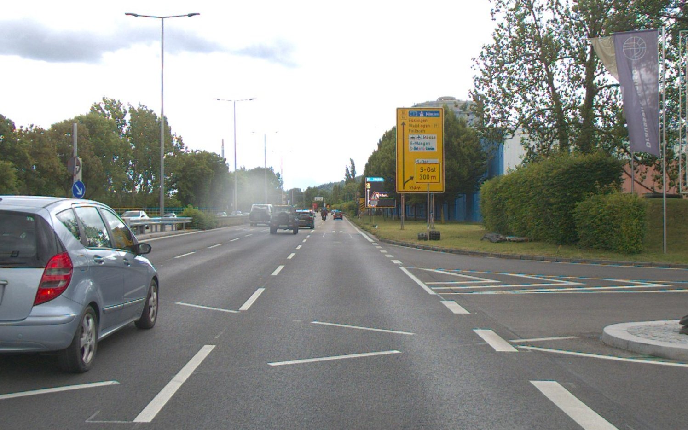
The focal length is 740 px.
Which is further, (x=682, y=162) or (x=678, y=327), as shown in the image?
(x=682, y=162)

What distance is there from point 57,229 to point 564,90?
42133mm

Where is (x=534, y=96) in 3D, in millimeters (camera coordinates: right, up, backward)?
(11715, 6972, -45612)

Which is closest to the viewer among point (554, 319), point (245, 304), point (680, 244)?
point (554, 319)

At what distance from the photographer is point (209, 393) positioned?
648 centimetres

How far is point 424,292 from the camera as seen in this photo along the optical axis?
14.2 meters

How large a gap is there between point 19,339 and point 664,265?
64.0ft

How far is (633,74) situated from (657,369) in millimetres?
18524

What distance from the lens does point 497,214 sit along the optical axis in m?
38.8

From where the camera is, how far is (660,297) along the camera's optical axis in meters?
13.7

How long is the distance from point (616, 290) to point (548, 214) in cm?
1479

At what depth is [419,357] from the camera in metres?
8.06

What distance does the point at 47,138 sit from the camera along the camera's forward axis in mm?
79271

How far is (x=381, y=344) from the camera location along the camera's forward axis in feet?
28.5

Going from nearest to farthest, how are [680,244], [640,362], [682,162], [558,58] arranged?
[640,362], [682,162], [680,244], [558,58]

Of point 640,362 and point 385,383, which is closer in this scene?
point 385,383

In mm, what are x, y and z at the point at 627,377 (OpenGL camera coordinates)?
(2768, -1512, -7230)

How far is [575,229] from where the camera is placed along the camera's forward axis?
2764 cm

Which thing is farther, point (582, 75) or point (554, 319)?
point (582, 75)

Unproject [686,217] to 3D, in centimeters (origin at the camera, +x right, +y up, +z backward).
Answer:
(1312, -9, -2827)

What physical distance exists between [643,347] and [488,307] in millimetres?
4038

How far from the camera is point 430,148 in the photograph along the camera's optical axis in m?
50.3

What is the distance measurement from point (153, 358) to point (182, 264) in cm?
1227
